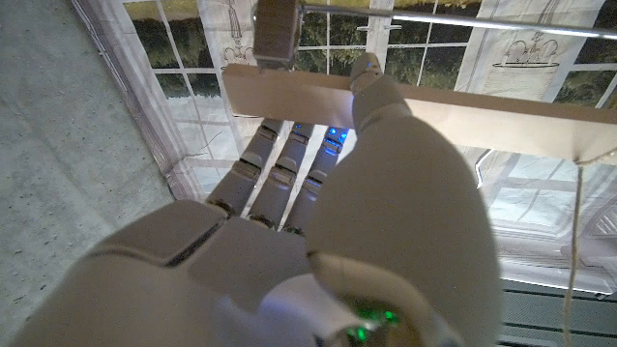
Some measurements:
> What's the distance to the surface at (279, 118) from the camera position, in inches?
About 5.6 inches.
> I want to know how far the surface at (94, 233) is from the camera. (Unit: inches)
Somewhere near 23.2 inches.
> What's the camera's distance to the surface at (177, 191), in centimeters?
79.5 centimeters from the camera.
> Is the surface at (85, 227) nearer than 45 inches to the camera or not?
yes
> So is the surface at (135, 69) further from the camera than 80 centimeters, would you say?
no
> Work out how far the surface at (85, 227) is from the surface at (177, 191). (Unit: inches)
10.2 inches
